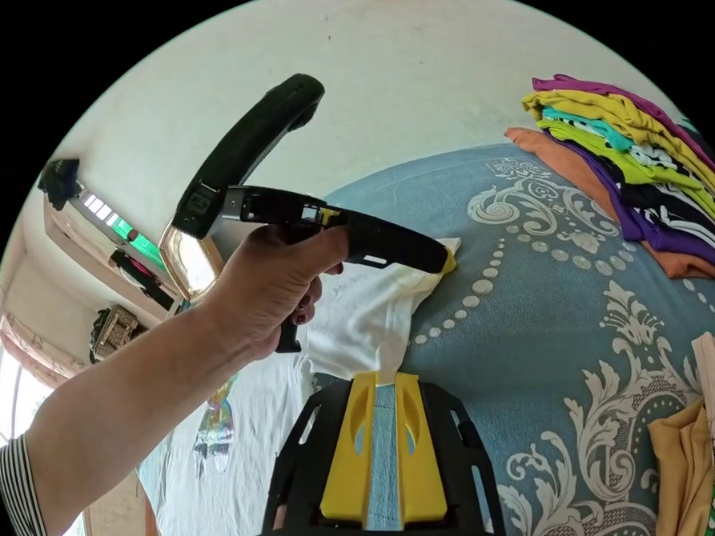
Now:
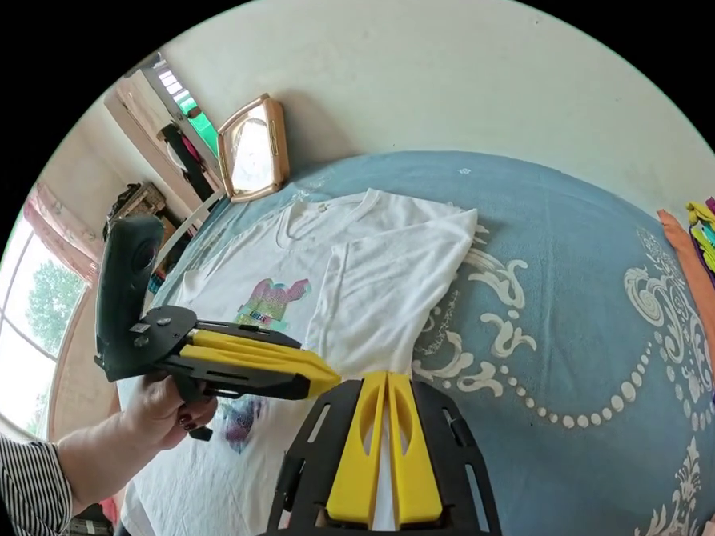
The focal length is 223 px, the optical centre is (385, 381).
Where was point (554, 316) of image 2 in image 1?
[397, 273]
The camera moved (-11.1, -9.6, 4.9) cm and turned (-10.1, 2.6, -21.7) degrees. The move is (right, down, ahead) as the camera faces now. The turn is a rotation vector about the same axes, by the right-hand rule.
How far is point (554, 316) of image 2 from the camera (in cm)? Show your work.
Match in image 1: (397, 273)
Lens distortion: too large to triangulate
Depth by eye: about 18.3 cm
